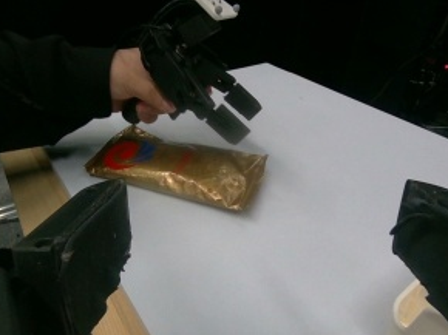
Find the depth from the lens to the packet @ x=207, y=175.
I'd estimate 36.1 centimetres.

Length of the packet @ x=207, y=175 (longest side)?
Probably 19.4 centimetres.

